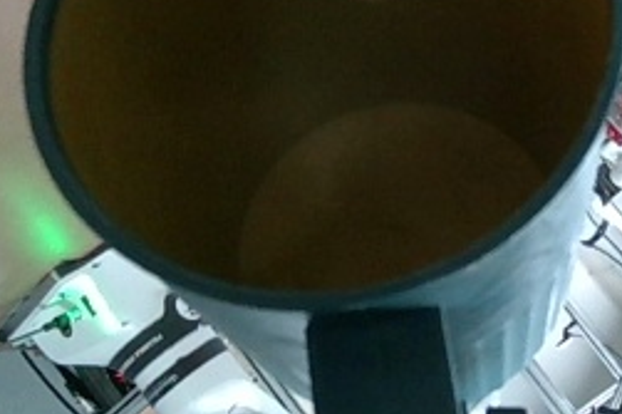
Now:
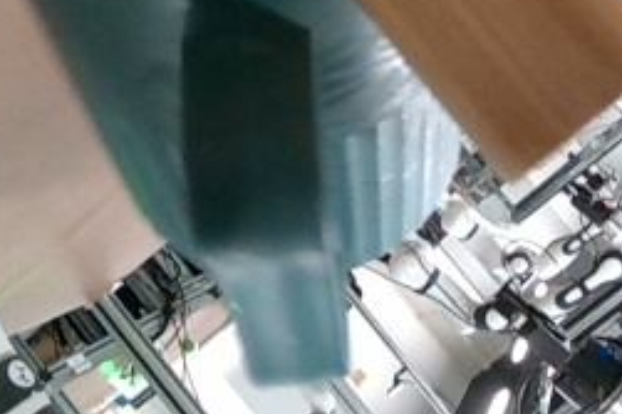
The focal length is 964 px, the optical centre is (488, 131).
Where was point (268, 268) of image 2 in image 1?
moved
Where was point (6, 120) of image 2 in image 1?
hidden
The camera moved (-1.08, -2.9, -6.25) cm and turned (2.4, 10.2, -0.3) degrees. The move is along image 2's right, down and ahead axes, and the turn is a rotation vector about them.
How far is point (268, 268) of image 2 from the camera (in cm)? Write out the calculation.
Match in image 1: it moved, so can't triangulate
Estimated depth: about 14.0 cm
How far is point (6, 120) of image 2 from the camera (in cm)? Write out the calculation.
Match in image 1: hidden, so can't triangulate
Estimated depth: about 78.8 cm
